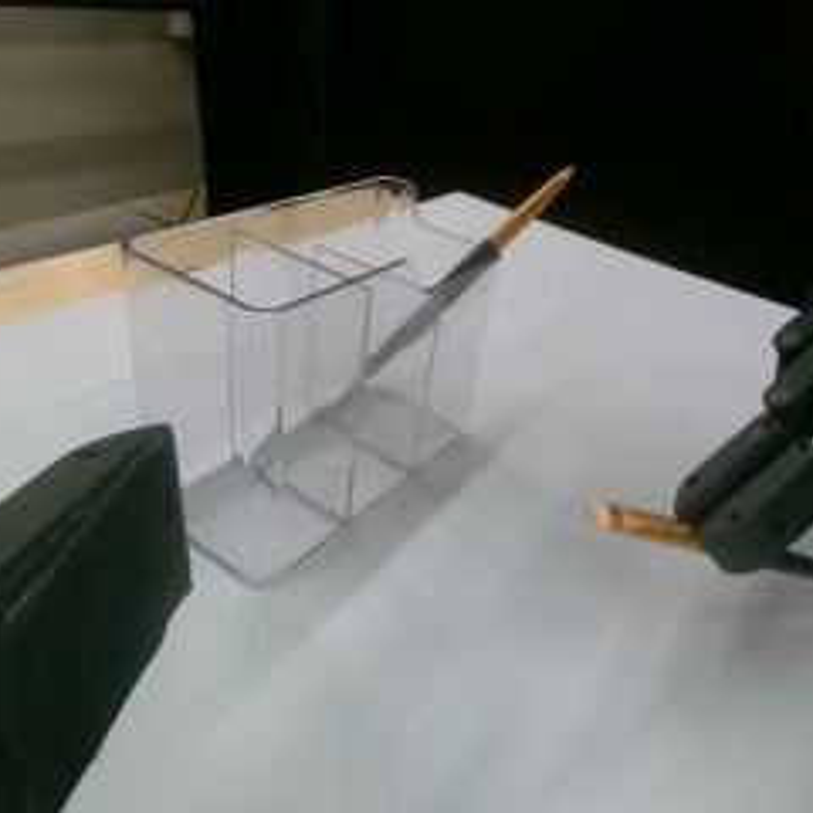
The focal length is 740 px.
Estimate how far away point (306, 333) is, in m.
0.201
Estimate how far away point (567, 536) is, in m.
0.284
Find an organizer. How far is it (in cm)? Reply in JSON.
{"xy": [306, 330], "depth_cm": 20.0}
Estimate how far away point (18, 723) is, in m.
0.060
